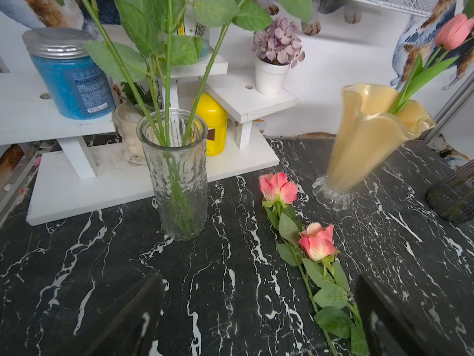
[request] What lateral offset do the fingertips have to make up to be aligned with the stem at x=116, y=54?
[reply] 13.4 cm to the left
[request] Along the gripper frame's vertical axis, how far is the stem at x=116, y=54 from where the gripper points?
[reply] 9.1 cm up
[request] In the direction the gripper is pointing, how far off is the stem at x=116, y=54?
[reply] 15.2 cm
